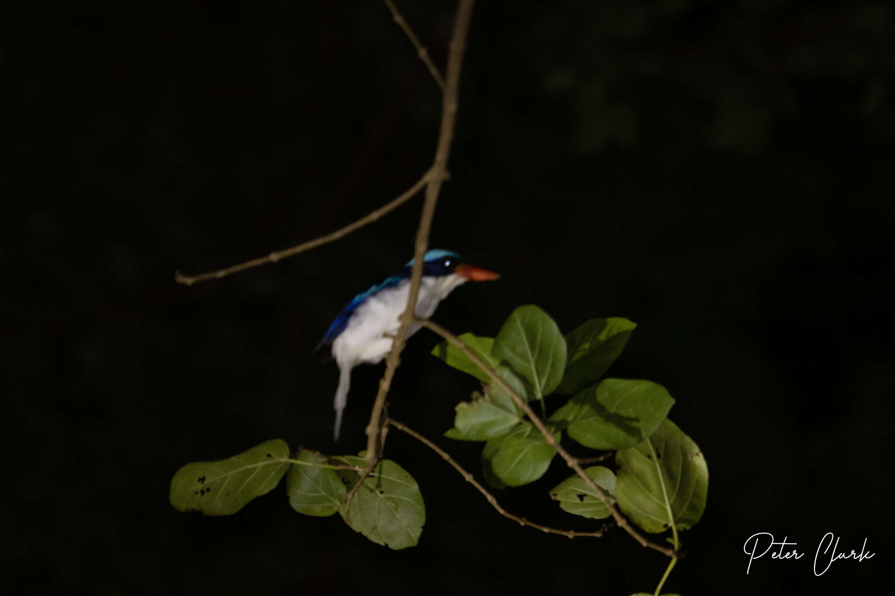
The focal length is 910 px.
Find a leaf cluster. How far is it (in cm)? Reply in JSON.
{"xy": [585, 417], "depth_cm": 69.1}
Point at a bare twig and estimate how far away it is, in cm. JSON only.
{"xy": [548, 438], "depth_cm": 67.3}
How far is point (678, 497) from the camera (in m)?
0.743
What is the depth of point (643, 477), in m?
0.743
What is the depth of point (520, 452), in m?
0.684
